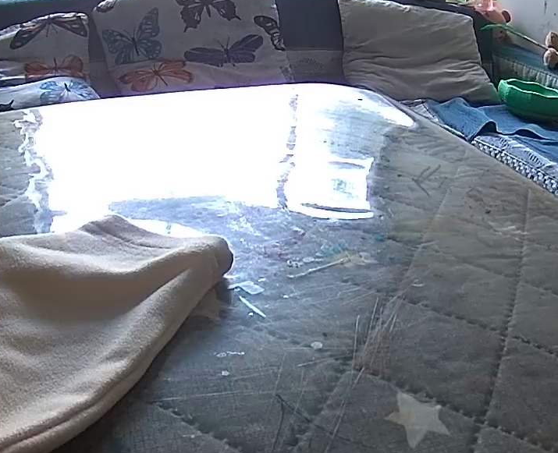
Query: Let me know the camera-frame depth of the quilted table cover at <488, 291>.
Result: Approximately 25.7 centimetres.
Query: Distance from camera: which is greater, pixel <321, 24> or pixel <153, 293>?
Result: Pixel <321, 24>.
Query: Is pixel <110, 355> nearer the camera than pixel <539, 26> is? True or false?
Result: True.
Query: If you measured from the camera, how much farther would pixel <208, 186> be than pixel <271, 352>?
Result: Approximately 13.5 centimetres.
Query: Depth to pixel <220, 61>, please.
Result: Approximately 186.4 centimetres.
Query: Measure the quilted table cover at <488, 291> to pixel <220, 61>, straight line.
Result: Approximately 173.1 centimetres.
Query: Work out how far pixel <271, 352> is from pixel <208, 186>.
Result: Approximately 15.7 centimetres.
